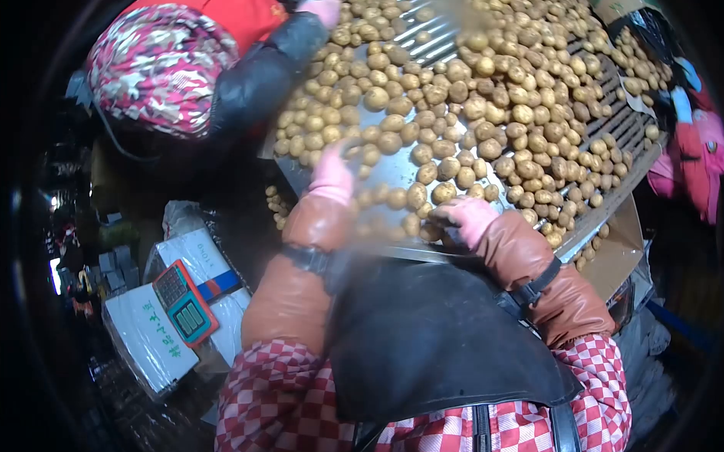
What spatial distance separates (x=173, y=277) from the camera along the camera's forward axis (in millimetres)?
555

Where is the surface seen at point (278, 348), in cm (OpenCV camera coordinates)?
(-10.2, 14.7, 24.3)

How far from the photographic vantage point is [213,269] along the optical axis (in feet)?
2.71

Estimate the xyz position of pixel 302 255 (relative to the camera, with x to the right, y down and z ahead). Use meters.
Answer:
(-0.091, 0.045, 0.349)

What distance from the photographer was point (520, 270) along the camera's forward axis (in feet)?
0.92

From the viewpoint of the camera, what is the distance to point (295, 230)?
1.166ft

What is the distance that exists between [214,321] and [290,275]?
468 millimetres

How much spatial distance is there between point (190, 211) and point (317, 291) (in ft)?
3.74

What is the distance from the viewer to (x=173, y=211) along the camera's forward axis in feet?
3.06

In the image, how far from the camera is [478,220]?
345 mm

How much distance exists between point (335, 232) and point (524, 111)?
45.6 centimetres

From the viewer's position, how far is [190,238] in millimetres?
791

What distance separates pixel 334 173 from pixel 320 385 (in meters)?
0.30

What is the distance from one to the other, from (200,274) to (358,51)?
0.92 m

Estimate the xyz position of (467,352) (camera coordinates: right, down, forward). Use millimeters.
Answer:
(91, 112, 171)

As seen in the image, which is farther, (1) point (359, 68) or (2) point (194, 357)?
(2) point (194, 357)

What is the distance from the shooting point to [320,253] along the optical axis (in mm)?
363

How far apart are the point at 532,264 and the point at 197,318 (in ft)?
2.72

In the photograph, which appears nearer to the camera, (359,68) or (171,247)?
(359,68)

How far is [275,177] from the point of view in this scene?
91.7 cm
